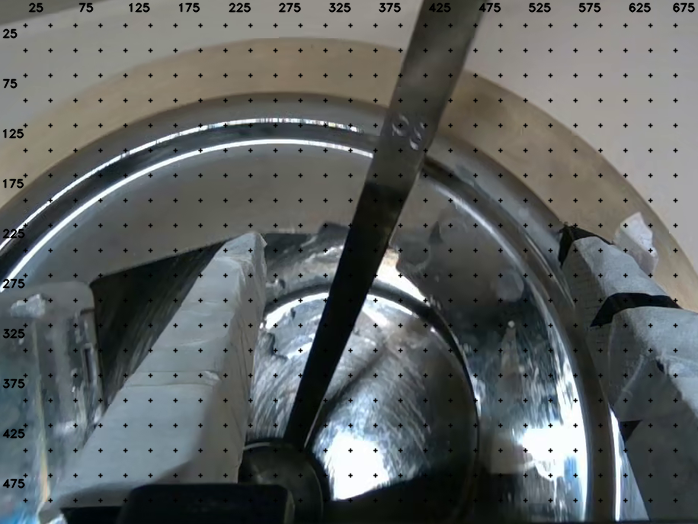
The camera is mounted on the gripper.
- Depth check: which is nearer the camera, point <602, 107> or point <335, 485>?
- Point <335, 485>.
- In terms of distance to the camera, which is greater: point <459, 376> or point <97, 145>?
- Point <97, 145>.
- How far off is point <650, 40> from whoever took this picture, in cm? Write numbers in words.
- Eighteen centimetres.
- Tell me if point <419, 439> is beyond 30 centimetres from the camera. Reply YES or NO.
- NO.
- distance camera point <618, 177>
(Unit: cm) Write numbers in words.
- Sixteen centimetres.
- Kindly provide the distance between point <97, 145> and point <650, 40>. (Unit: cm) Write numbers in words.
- Twenty-one centimetres.
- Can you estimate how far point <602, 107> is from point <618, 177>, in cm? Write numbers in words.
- Three centimetres.
